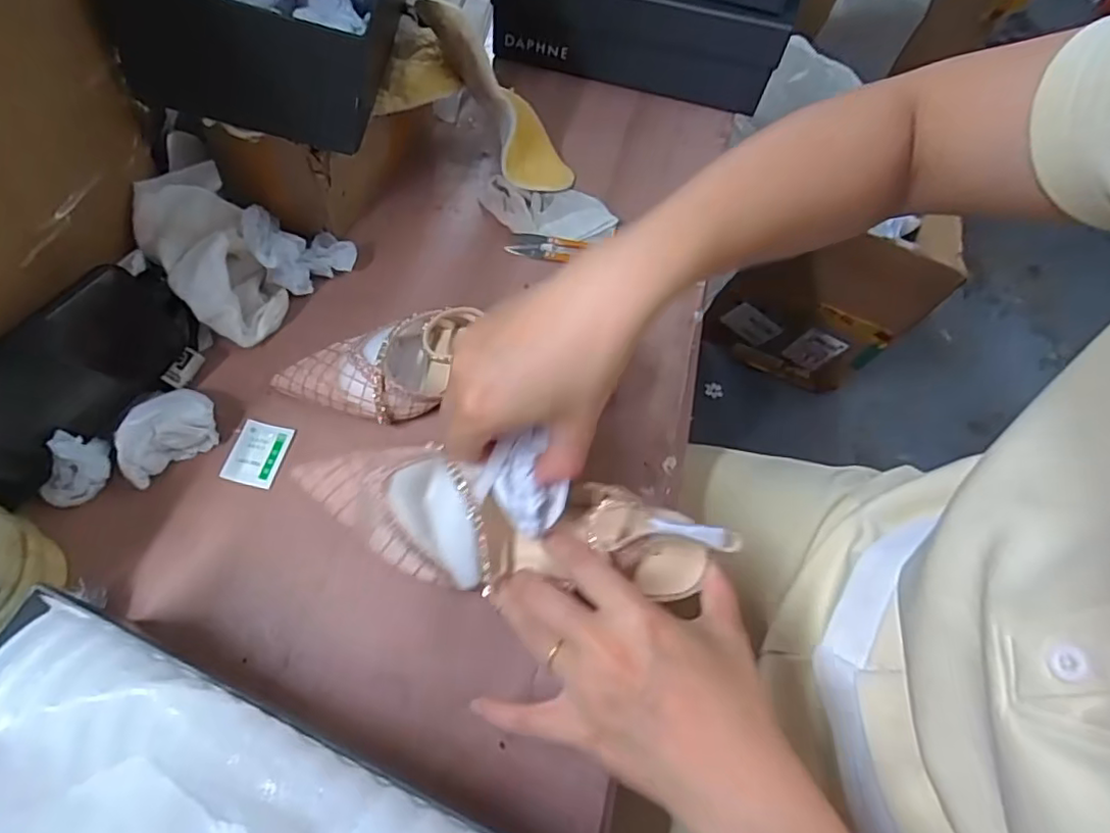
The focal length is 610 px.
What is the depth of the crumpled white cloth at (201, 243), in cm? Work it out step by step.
Endpoints: (154, 178), (257, 345)
Real size ≈ 15.0 cm
Apparent size = √((257 - 154)² + (345 - 178)²) = 196 px
Distance = focal length · real size / apparent size = 610 · 15.0 / 196 = 46.7 cm
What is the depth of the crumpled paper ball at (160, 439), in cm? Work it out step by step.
Endpoints: (116, 461), (214, 404)
Real size ≈ 7.6 cm
Apparent size = √((214 - 116)² + (461 - 404)²) = 113 px
Distance = focal length · real size / apparent size = 610 · 7.6 / 113 = 41.0 cm
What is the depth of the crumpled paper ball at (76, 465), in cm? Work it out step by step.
Endpoints: (62, 430), (62, 508)
Real size ≈ 5.0 cm
Apparent size = 508 - 430 = 78 px
Distance = focal length · real size / apparent size = 610 · 5.0 / 78 = 39.1 cm
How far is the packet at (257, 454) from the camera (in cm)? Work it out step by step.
Endpoints: (271, 424), (243, 485)
Real size ≈ 4.6 cm
Apparent size = √((271 - 243)² + (485 - 424)²) = 67 px
Distance = focal length · real size / apparent size = 610 · 4.6 / 67 = 41.9 cm
